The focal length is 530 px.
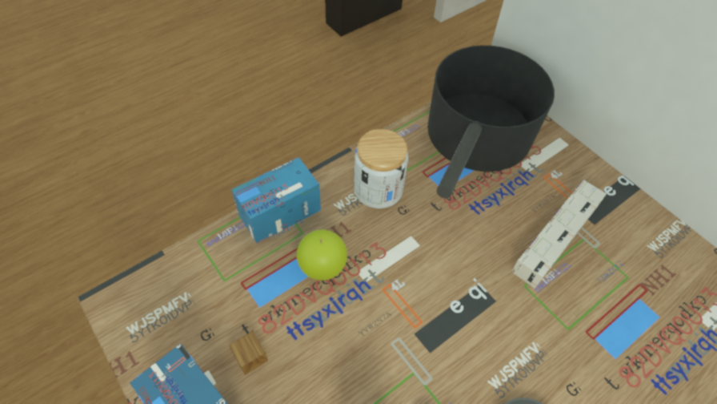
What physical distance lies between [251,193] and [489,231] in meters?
0.38

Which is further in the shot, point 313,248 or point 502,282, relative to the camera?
point 502,282

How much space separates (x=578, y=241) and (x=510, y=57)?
0.35m

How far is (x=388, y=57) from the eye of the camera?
219.1 centimetres

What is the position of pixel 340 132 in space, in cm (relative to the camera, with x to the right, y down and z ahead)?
(-6.6, -25.4, 194.6)

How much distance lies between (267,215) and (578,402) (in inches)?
19.78

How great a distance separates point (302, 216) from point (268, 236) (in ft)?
0.20

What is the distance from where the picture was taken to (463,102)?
1.02 meters

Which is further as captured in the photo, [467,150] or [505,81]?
[505,81]

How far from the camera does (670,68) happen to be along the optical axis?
76.7 centimetres

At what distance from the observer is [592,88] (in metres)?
0.90

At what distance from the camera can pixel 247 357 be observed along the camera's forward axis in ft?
2.28

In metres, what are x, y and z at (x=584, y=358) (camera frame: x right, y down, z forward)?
(0.316, 0.219, 0.741)

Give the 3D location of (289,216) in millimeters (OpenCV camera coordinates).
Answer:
(-108, 22, 827)

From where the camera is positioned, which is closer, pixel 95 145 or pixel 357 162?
pixel 357 162

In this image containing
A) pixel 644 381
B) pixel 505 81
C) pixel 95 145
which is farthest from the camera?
pixel 95 145

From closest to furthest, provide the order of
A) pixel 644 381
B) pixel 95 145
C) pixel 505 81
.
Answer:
pixel 644 381
pixel 505 81
pixel 95 145

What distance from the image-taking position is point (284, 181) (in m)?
0.81

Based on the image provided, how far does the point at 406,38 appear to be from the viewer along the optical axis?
7.432 feet

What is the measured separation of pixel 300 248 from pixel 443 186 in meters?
0.22

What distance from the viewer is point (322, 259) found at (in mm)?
749

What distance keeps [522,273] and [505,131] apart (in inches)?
8.79

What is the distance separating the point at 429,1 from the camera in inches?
95.27
